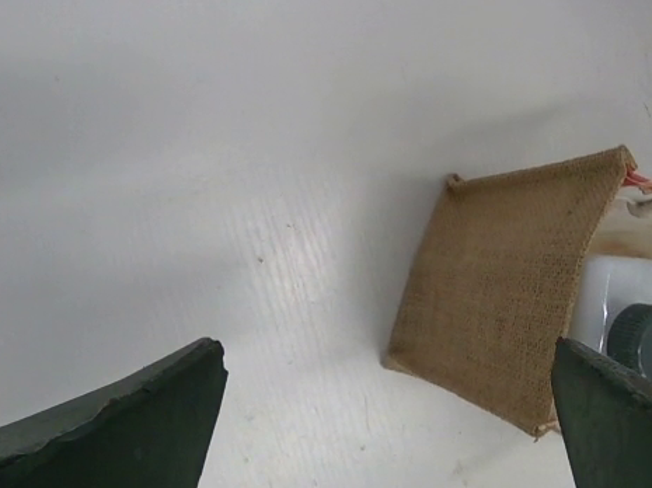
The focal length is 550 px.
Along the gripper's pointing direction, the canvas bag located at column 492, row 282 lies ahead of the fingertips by 10.6cm.
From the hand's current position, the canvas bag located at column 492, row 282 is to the right.
